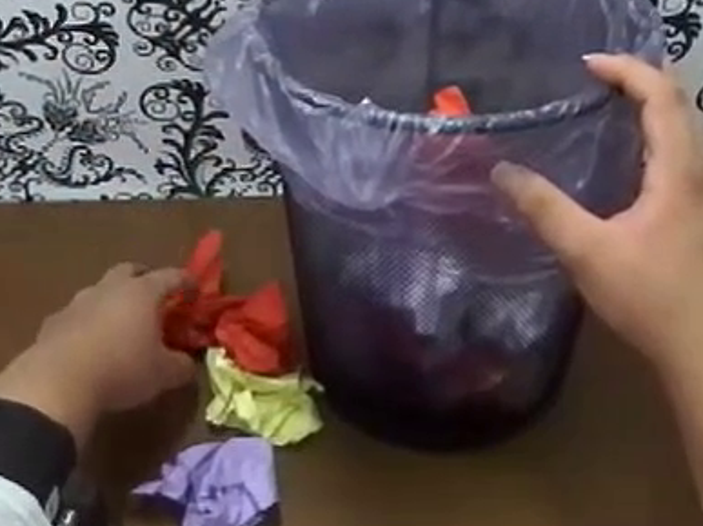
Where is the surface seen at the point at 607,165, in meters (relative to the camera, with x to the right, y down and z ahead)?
(0.127, -0.049, 0.474)

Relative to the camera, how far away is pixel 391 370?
0.612 m

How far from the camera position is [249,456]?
586mm

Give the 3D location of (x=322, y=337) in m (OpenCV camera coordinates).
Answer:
(-0.020, 0.049, 0.644)

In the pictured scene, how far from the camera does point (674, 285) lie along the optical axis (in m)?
0.434

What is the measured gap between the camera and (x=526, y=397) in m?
0.637

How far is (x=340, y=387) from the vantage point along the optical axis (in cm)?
66.5

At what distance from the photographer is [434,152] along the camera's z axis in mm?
449

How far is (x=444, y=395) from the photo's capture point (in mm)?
616

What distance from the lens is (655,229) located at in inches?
17.25

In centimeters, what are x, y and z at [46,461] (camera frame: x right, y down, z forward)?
(-15.4, 10.0, 48.4)

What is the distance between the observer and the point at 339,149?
464mm
